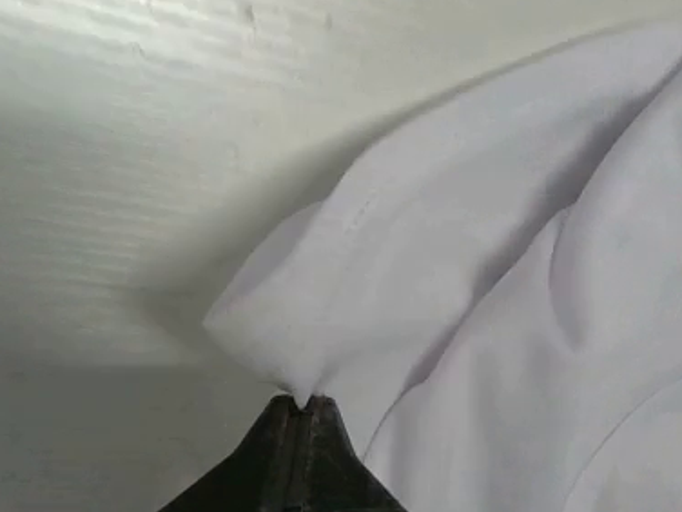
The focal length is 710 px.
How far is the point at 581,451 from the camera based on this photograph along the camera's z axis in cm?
21.1

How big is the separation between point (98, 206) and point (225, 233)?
0.03 meters

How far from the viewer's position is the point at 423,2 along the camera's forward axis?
16.7 centimetres

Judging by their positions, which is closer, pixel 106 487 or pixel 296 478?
pixel 296 478

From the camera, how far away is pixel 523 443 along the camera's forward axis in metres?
0.20

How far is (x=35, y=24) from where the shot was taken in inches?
5.38

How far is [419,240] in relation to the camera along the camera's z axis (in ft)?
0.58

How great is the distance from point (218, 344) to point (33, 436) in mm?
46

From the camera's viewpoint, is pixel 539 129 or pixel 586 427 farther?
pixel 586 427

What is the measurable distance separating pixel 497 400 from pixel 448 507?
3.5 cm

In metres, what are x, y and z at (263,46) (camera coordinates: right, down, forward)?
(-0.016, -0.044, 0.155)

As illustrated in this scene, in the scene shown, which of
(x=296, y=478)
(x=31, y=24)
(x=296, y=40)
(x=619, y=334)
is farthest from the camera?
(x=619, y=334)

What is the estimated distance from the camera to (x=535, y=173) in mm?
185

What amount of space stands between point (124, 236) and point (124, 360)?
0.03 meters

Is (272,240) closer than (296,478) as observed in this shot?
No

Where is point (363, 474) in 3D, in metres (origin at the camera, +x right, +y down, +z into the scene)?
(0.003, 0.031, 0.097)

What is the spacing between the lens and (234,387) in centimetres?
17.2

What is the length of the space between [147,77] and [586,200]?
113 mm

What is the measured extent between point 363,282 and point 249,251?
0.03m

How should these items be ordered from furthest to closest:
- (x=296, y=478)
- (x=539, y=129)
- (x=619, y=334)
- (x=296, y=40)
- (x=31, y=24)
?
(x=619, y=334)
(x=539, y=129)
(x=296, y=40)
(x=31, y=24)
(x=296, y=478)

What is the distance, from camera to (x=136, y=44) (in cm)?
14.5

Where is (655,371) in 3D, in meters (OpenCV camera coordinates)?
(0.096, 0.035, 0.215)

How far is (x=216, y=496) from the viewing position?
88 millimetres
